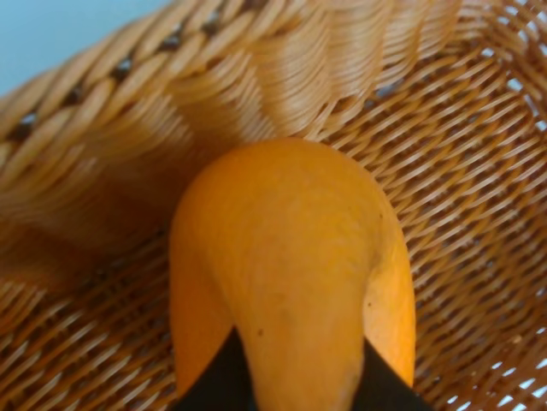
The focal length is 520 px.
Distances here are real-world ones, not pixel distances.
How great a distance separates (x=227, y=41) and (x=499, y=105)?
0.456ft

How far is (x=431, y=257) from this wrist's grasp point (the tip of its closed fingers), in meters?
0.098

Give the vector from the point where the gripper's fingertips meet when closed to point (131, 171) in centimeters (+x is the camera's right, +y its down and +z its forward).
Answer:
(-4.2, -4.0, 1.3)

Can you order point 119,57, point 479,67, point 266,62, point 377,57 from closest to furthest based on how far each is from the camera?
point 119,57
point 266,62
point 377,57
point 479,67

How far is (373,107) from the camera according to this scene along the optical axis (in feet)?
0.652

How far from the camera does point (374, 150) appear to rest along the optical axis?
198mm

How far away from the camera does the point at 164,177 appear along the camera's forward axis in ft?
0.494

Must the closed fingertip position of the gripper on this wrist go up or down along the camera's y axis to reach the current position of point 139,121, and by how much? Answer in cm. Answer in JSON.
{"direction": "up", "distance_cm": 5.0}

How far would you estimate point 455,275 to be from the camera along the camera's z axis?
0.205 meters

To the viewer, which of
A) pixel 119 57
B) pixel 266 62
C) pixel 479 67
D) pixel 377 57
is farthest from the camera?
pixel 479 67

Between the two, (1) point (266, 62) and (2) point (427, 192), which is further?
(2) point (427, 192)

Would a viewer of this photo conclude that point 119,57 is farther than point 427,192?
No

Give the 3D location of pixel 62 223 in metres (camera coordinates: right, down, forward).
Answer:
(-0.058, 0.004, 0.140)

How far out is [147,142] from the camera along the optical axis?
128mm

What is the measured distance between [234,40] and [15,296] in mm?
110

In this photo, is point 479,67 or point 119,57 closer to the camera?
point 119,57

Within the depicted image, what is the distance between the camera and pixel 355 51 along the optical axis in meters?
0.160

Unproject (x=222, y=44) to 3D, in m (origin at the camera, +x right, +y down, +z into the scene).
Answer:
(-0.012, -0.035, 0.112)

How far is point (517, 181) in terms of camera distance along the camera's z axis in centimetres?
21.0

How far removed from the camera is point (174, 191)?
0.163m

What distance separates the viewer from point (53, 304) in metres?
0.177

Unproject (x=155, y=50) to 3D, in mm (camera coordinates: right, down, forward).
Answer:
(-25, -33, 109)

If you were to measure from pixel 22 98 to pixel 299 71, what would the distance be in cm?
7.2

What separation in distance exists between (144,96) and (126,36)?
0.041 ft

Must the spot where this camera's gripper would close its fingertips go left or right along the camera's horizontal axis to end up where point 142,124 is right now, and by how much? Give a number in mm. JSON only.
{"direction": "left", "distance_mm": 34}

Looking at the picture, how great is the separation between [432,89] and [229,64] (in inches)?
4.37

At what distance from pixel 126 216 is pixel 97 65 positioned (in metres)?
0.064
